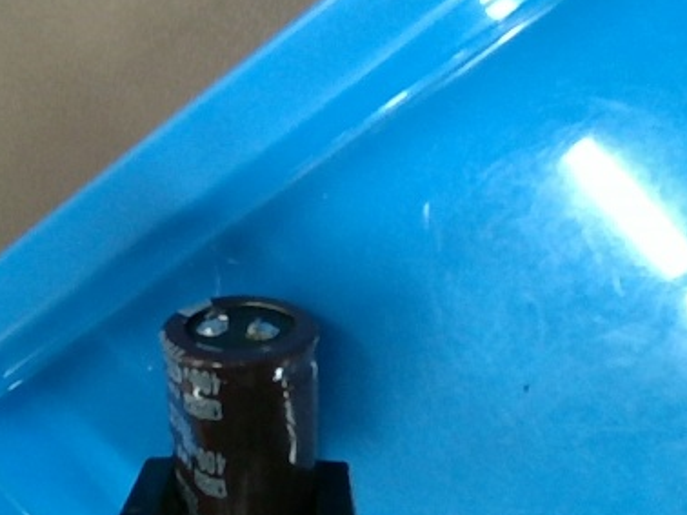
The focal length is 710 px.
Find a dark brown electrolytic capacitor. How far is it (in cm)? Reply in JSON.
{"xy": [240, 352], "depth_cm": 12.9}
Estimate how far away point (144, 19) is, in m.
0.142
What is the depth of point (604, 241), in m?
0.144
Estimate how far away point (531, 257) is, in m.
0.147
